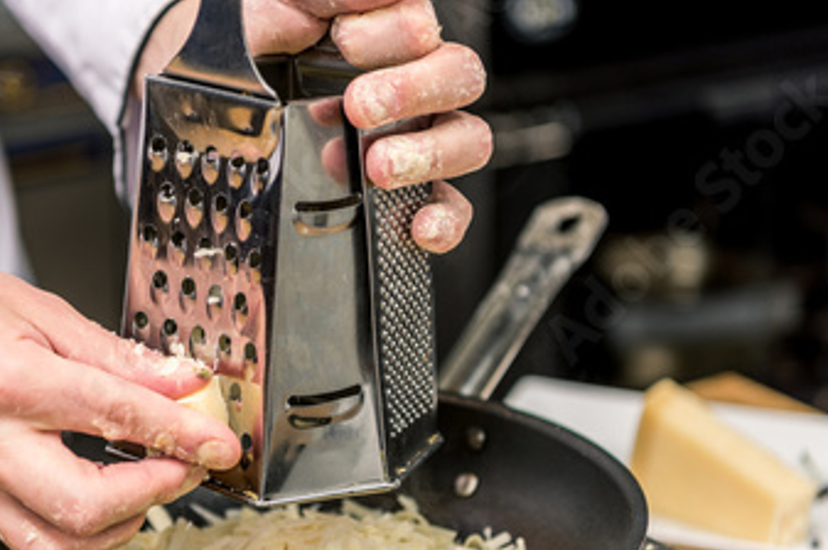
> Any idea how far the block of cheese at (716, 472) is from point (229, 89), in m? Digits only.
0.371
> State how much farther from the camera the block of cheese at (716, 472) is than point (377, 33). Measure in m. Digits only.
0.203
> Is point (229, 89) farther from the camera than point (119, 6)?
Nope.
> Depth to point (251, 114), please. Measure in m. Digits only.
0.769
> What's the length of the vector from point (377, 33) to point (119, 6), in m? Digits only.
0.220
